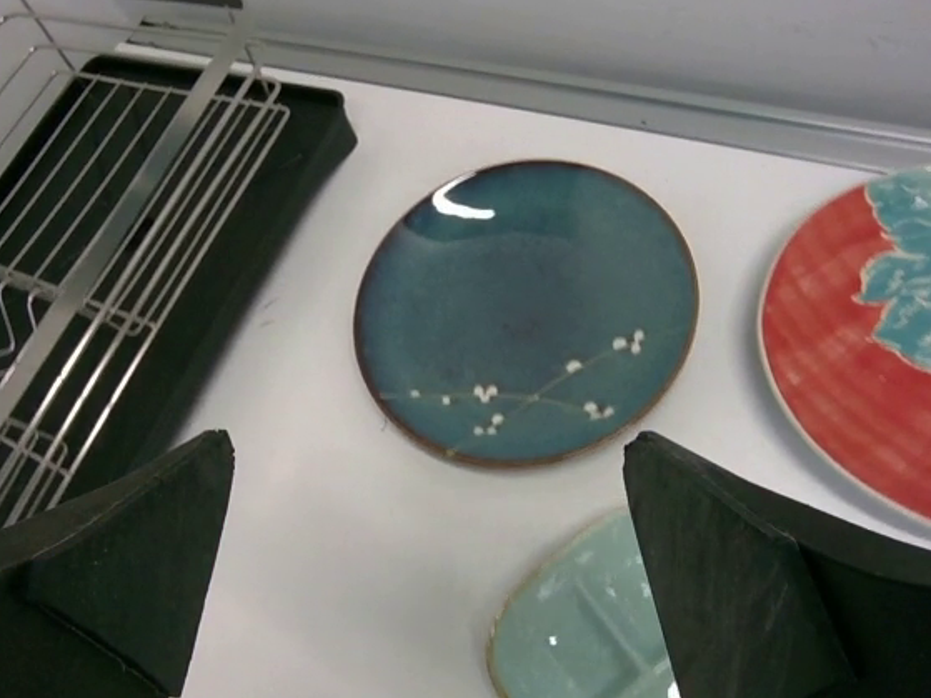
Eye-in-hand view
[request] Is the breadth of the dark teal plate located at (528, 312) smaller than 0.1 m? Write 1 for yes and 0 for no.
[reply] 0
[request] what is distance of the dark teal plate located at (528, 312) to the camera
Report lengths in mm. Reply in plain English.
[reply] The camera sees the dark teal plate located at (528, 312) at a depth of 421 mm.
